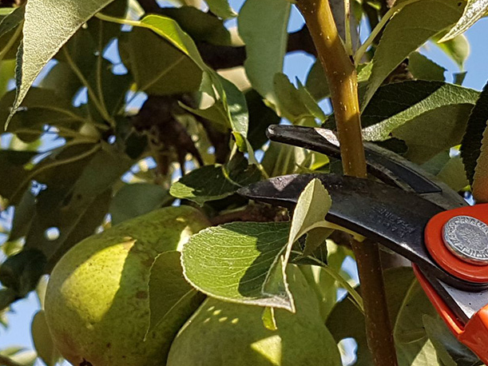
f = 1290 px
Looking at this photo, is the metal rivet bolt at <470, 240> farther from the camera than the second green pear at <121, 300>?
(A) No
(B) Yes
A
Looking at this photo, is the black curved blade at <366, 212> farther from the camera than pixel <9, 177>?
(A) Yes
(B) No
B
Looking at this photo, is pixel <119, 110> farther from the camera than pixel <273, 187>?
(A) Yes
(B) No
A
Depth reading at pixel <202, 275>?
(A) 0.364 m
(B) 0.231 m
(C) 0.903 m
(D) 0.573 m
A
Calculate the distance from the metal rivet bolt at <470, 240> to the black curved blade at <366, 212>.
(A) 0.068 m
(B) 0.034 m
B
